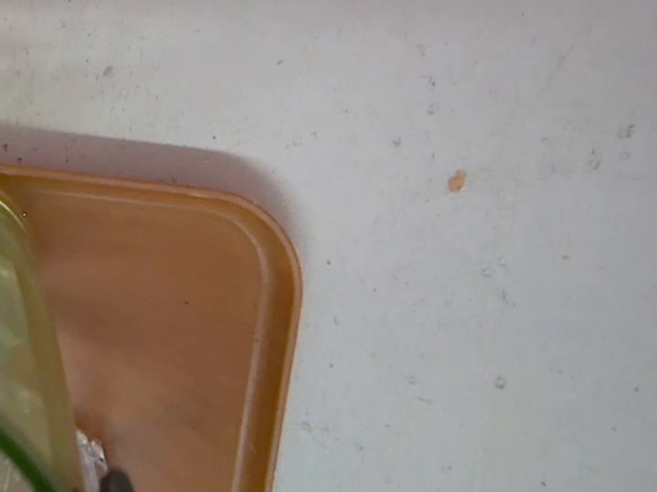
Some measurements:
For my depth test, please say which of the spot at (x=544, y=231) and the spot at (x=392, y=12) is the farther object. The spot at (x=544, y=231).
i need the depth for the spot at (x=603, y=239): About 0.285 meters.
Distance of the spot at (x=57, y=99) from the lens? About 0.188 meters.
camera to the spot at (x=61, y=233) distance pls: About 0.197 meters.
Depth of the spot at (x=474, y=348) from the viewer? About 0.276 meters.
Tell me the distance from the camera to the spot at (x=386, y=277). About 0.254 meters.
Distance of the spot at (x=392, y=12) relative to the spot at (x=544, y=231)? About 0.096 meters.
